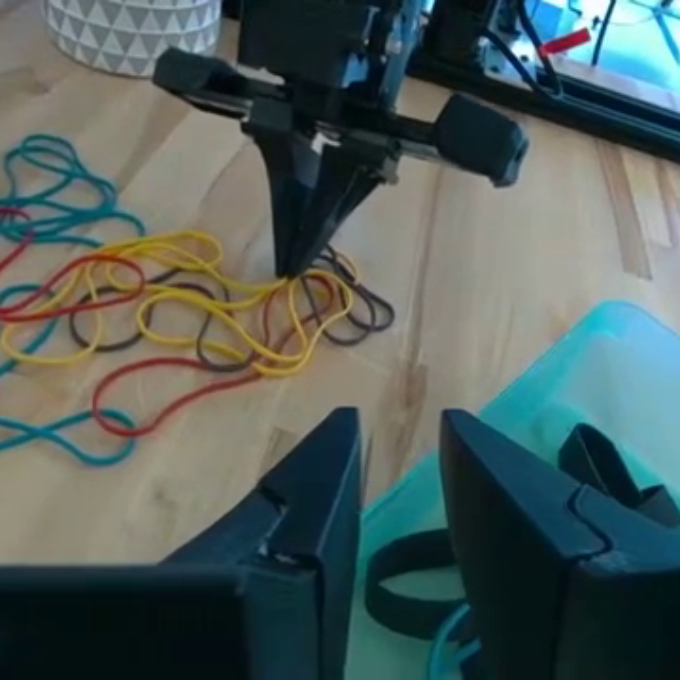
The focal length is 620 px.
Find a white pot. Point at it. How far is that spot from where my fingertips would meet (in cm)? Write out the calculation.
Where the fingertips would meet: pixel (415, 441), depth ≈ 10.9 cm
White pot: pixel (114, 34), depth ≈ 42.3 cm
Forward = object depth - fingertip depth = 42.3 - 10.9 = 31.4 cm
Right of the fingertips ≈ -17.8 cm
Down from the fingertips ≈ -22.7 cm
Distance = √(forward² + right² + down²) = √(31.4² + (-17.8)² + (-22.7)²) = 42.6 cm
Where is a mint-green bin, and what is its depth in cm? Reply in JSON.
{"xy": [620, 378], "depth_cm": 34.0}
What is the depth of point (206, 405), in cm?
27.7
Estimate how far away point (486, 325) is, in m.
0.358
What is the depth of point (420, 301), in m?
0.358
